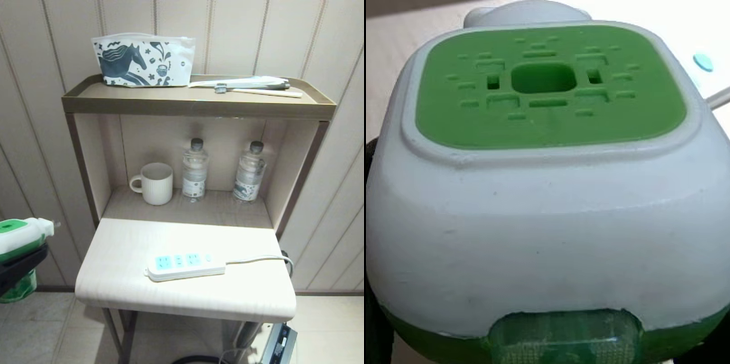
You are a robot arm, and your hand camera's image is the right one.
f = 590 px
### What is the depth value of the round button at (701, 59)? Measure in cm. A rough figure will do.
44 cm

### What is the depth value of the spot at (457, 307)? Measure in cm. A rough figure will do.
8 cm

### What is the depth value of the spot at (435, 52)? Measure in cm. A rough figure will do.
10 cm

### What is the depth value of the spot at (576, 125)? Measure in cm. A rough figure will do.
8 cm

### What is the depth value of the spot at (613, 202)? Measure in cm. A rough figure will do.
8 cm

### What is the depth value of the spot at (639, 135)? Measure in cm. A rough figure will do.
8 cm

